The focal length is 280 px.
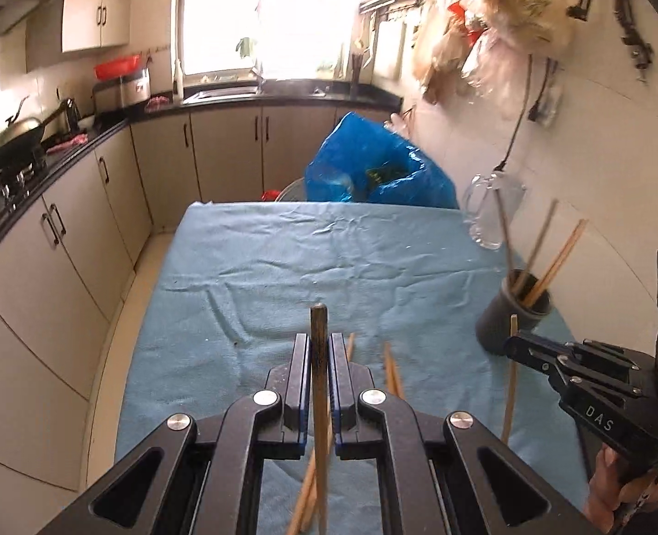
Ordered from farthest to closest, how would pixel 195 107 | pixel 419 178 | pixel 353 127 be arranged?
pixel 195 107 → pixel 353 127 → pixel 419 178

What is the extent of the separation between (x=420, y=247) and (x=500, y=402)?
12.08 inches

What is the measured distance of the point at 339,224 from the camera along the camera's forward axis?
519 mm

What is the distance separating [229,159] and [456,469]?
1.539 metres

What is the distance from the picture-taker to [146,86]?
103.0 centimetres

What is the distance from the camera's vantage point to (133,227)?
1.265 meters

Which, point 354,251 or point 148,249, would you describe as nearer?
point 354,251

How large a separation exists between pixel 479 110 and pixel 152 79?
1.910 meters

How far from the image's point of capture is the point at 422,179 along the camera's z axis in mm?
650

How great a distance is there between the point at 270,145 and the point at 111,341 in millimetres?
1248

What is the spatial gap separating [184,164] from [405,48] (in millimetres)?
1321

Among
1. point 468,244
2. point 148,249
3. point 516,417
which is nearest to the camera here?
point 516,417

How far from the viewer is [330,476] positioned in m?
0.217

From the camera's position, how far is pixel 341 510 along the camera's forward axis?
19.0cm

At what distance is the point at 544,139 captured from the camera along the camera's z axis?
49.6 cm

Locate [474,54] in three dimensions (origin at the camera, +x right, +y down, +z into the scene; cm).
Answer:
(38.2, -54.9, 49.9)

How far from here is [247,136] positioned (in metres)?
1.278

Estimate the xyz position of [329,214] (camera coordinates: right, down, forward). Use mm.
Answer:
(2, -103, 541)

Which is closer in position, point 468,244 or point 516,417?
point 516,417

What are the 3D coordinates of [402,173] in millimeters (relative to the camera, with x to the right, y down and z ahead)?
(226, -286, 807)

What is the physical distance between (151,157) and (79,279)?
0.791 m

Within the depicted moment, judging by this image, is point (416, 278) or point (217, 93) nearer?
point (416, 278)

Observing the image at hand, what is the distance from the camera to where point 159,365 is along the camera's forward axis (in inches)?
10.80
